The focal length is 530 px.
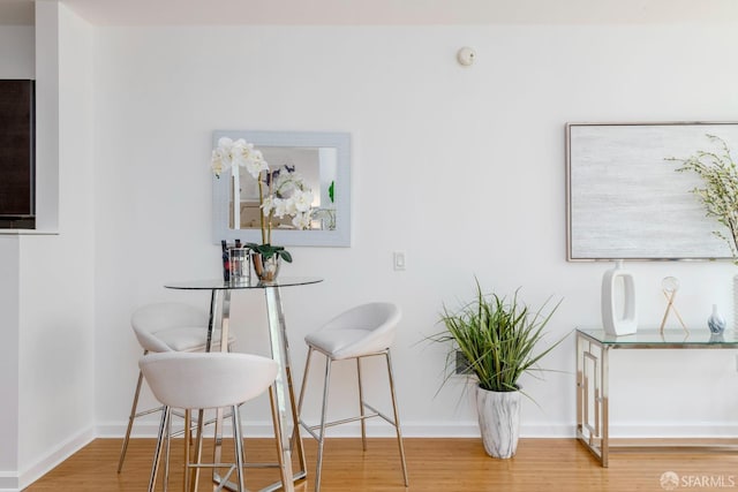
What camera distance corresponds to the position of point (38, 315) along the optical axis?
274cm

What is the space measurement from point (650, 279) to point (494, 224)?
1.03 metres

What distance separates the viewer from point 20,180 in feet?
10.2

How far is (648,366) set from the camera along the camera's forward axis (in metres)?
3.27

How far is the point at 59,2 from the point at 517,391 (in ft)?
11.1

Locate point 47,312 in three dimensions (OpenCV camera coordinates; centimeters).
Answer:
(-172, 36, 283)

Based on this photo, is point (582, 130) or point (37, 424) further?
point (582, 130)

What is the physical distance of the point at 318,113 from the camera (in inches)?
130

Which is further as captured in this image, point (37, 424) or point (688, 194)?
point (688, 194)

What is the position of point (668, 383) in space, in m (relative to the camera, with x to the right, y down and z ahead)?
(1.85, 0.85, 3.26)

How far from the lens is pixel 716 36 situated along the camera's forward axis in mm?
3270

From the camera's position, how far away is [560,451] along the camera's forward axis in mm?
3059

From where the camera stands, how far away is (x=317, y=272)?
3314mm

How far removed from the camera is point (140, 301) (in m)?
3.32

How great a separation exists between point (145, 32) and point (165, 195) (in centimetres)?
103

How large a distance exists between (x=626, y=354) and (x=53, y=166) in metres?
3.55

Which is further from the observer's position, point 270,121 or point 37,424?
point 270,121

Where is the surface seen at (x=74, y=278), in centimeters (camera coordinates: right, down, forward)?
(-172, 19, 309)

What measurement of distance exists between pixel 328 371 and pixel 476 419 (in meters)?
1.25

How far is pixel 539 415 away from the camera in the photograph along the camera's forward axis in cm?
330

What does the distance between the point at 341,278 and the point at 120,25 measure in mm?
2097
